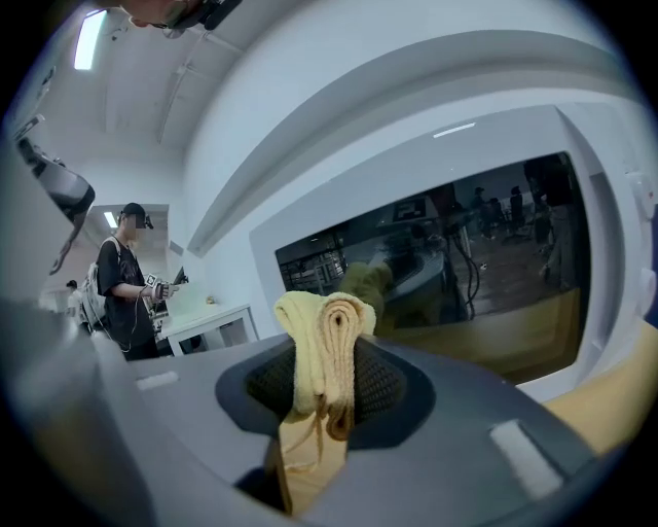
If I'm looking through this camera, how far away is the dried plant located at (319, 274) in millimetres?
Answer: not in the image
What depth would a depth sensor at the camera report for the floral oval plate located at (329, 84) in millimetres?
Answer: no floral oval plate visible
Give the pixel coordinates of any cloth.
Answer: (325, 327)
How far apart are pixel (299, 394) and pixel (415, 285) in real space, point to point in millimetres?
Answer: 105 millimeters
